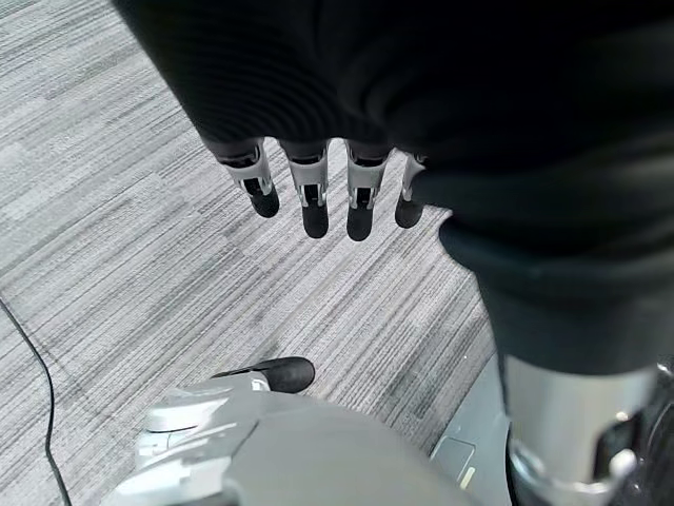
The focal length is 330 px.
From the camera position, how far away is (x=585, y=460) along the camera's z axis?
78 mm

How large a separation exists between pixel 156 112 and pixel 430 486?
0.770m

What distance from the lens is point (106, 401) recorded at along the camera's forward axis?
1.620ft

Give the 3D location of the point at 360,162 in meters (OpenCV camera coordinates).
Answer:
(0.006, -0.037, 0.110)

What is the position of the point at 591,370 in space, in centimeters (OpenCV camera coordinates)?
(4.7, 1.9, 6.2)

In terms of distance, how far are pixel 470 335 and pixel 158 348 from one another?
1.891 feet

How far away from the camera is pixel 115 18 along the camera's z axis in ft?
2.257

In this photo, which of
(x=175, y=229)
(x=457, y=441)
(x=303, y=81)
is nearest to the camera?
(x=303, y=81)

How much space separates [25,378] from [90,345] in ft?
0.298

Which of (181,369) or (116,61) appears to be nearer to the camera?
(181,369)

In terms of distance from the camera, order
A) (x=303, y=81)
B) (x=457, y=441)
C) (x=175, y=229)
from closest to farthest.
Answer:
(x=303, y=81) < (x=457, y=441) < (x=175, y=229)

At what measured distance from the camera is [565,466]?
81mm

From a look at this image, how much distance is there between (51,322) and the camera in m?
0.505

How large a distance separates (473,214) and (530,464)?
72mm

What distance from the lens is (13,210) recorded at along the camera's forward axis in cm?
53.5

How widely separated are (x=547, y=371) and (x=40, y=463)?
65.9 cm

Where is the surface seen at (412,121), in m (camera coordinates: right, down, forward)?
(0.012, -0.026, 0.056)

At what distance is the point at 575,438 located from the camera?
75 millimetres

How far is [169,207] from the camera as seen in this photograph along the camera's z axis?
0.600 meters

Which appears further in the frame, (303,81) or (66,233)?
(66,233)

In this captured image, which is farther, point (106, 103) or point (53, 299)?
point (106, 103)

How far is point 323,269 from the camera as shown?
635mm
